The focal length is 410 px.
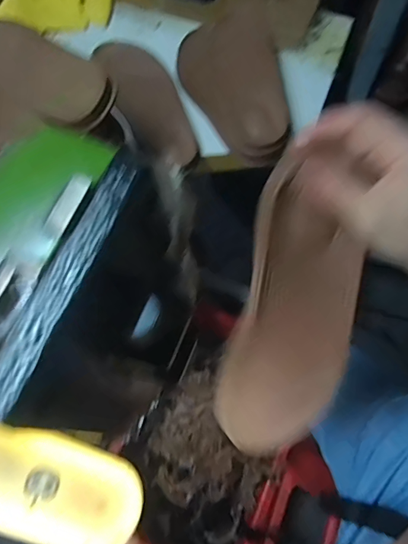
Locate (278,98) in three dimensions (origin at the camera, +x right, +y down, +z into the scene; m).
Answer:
(0.094, -0.217, 0.511)

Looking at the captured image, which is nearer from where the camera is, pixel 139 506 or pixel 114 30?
pixel 139 506

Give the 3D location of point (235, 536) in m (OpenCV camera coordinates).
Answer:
(0.073, 0.596, 0.932)

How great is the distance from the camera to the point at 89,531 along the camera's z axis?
15.2 centimetres

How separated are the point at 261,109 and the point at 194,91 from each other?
110 mm

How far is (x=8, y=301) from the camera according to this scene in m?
0.094

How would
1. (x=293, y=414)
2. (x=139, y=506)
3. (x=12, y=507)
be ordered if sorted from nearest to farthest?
(x=12, y=507), (x=139, y=506), (x=293, y=414)

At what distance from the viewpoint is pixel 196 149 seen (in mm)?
537

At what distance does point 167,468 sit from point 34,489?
82.0 cm

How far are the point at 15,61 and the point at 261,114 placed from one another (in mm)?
293

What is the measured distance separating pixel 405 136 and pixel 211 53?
16.24 inches

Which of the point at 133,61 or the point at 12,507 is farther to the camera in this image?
the point at 133,61

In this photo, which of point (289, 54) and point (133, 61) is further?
point (289, 54)

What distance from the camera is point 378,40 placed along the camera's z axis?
1.861ft

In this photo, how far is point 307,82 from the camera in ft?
1.912

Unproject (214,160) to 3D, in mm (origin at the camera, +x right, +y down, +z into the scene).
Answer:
(14, -146, 540)

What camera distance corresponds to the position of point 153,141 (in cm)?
54.0

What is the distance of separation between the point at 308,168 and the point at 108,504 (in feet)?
0.684

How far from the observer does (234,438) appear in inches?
13.92

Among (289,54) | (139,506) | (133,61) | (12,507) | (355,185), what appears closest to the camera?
(12,507)

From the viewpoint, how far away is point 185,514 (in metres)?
0.923

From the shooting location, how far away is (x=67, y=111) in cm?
42.0

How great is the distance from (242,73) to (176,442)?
2.392 ft
